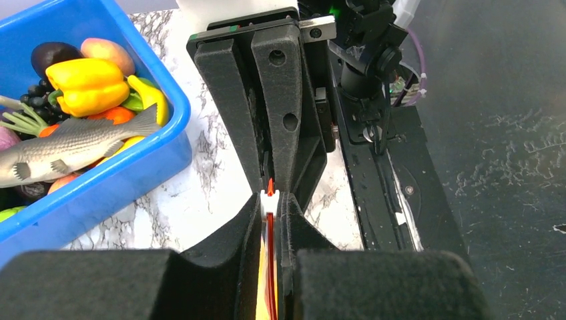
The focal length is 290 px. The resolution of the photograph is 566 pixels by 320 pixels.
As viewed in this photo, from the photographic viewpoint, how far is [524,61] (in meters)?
0.48

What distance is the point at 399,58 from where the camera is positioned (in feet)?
1.20

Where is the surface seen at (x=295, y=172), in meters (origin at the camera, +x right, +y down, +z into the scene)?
(0.006, 0.005, 0.174)

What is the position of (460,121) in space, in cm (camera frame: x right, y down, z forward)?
(26.9, -6.6, 44.2)

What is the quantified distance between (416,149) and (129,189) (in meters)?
0.40

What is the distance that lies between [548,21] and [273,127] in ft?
2.13

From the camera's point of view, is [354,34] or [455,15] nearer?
[354,34]

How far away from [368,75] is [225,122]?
0.27 meters

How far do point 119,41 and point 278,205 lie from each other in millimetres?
446

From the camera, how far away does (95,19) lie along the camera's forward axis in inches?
16.98

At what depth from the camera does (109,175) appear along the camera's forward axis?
0.29m

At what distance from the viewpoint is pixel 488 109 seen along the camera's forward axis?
448mm

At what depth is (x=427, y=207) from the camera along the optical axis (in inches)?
15.26

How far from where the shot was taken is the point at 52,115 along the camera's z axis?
0.42 meters

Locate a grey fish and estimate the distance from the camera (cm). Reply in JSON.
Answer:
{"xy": [67, 150], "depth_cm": 33.9}

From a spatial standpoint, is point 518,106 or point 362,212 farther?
point 518,106

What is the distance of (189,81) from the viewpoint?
495 millimetres

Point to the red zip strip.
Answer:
(270, 267)

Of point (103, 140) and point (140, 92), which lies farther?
point (140, 92)
